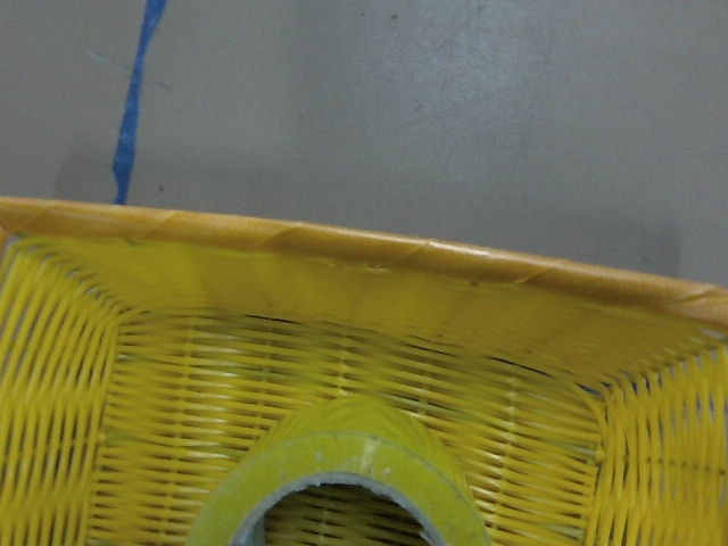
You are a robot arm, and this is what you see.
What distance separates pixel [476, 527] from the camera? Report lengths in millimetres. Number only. 179
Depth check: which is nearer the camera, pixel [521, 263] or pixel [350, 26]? pixel [521, 263]
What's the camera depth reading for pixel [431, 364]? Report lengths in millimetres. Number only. 231
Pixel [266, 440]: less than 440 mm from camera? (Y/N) Y
